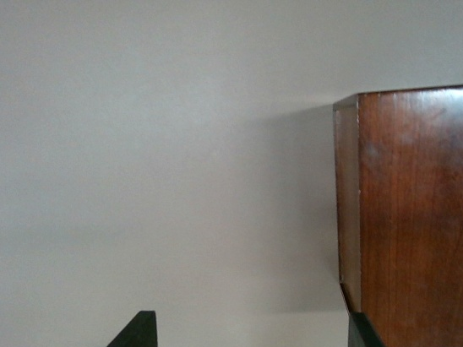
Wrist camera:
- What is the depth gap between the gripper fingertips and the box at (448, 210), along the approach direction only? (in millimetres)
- About 232 mm
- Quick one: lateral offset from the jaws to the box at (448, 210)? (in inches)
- Right by 8.7 in
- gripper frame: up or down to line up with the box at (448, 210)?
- Up
